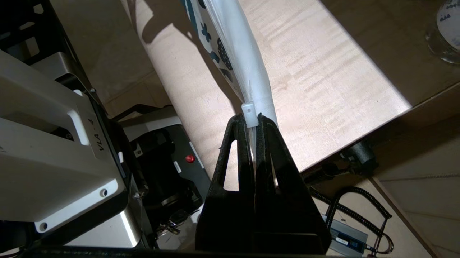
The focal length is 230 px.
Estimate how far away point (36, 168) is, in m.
0.23
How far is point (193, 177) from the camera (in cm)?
78.3
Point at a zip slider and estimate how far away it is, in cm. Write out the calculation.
Location: (249, 114)
Edge pixels: (247, 103), (253, 127)
Apparent size = √((253 - 247)² + (127 - 103)²) = 25 px
Real size ≈ 1.3 cm
Depth = focal length × real size / apparent size = 230 × 1.3 / 25 = 12.0 cm
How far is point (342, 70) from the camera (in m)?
0.24
